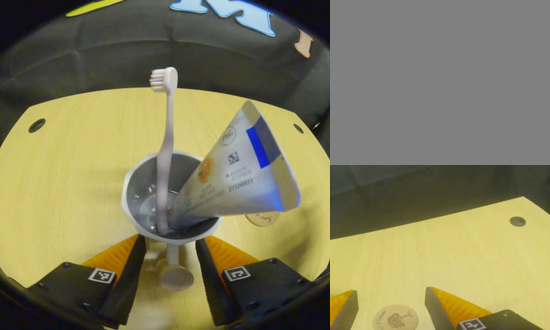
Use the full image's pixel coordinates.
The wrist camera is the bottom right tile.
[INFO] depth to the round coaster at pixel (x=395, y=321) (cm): 25.0
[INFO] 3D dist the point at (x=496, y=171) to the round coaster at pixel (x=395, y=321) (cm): 60.2
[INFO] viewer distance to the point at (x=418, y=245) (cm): 43.3
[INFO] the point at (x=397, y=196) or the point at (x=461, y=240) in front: point at (x=461, y=240)
